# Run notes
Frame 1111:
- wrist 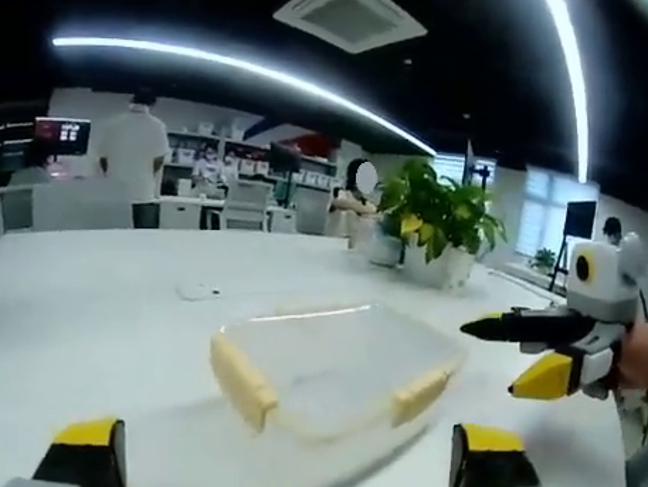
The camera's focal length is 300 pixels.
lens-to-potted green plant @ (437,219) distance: 0.7 m.
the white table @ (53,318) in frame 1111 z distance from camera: 0.2 m.
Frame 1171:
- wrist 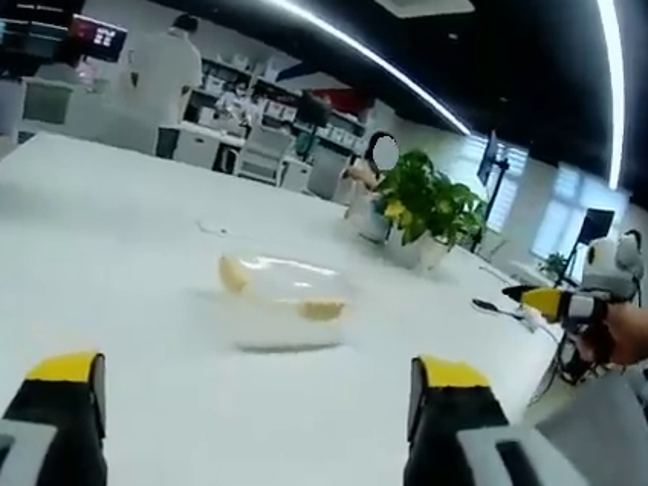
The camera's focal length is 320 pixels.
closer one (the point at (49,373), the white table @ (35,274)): The point at (49,373).
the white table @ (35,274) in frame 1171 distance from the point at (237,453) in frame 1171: 0.3 m.
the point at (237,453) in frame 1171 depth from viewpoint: 0.2 m.
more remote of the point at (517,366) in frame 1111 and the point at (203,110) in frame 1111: The point at (203,110) in frame 1111.
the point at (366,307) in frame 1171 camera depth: 0.6 m.
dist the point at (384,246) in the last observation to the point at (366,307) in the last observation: 0.6 m.
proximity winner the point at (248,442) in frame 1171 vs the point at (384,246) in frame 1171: The point at (248,442) in frame 1171.
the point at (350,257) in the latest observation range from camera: 0.8 m.
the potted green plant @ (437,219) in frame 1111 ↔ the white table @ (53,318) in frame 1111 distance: 0.8 m.
